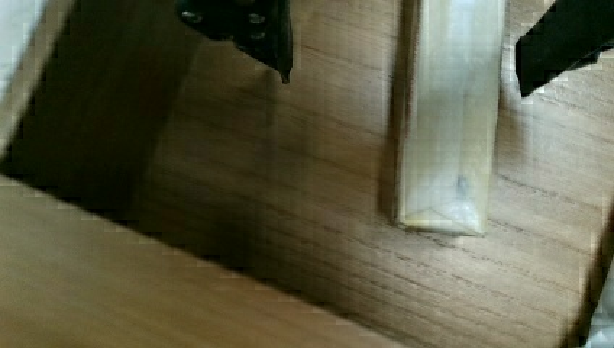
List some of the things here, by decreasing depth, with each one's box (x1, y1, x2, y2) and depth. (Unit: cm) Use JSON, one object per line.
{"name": "wooden drawer", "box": [1, 0, 614, 347], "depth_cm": 18.9}
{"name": "clear plastic wrapped package", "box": [397, 0, 505, 235], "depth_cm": 16.4}

